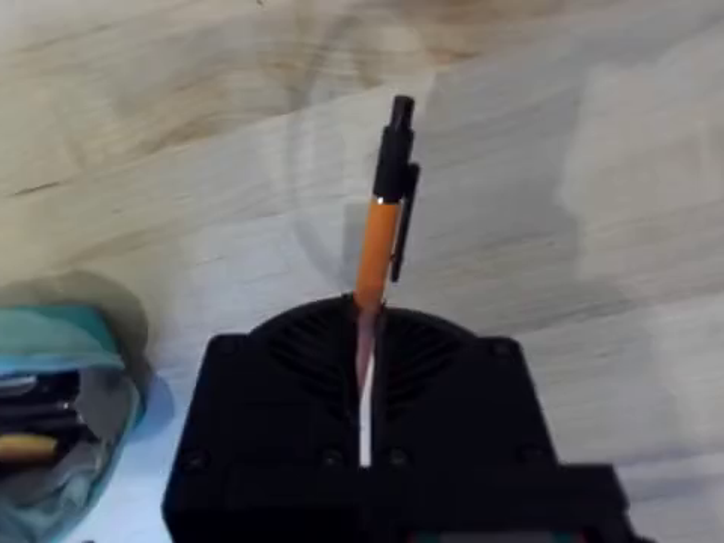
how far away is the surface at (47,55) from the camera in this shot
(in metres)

0.269 m

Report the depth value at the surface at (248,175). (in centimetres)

27.7 cm

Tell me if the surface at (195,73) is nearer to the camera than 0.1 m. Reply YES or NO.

NO

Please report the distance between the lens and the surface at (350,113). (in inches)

10.3 in

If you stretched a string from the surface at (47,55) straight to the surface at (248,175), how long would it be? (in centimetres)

11.4 cm

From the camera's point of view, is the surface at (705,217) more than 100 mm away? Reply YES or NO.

YES

